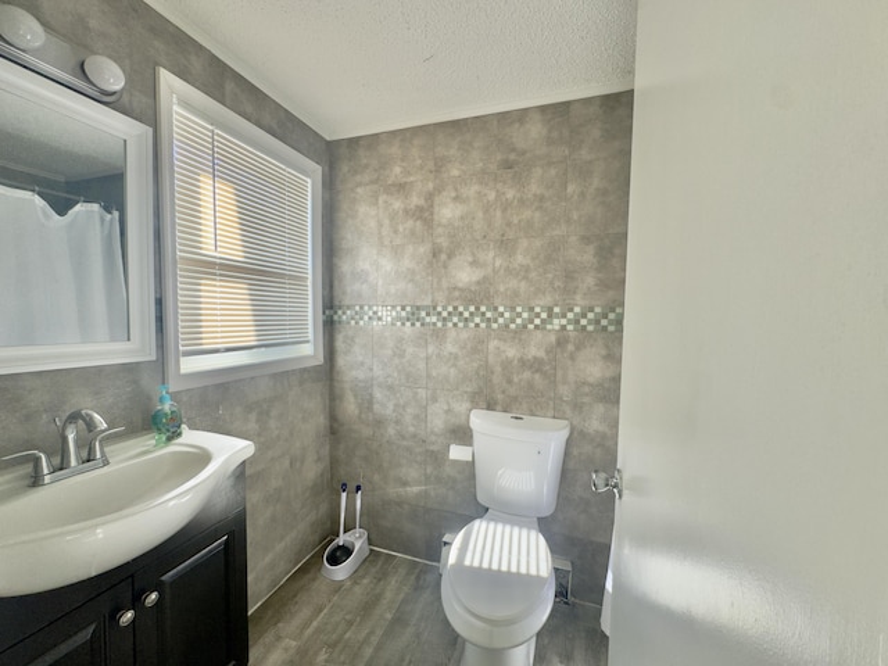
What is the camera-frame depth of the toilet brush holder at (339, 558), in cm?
194.2
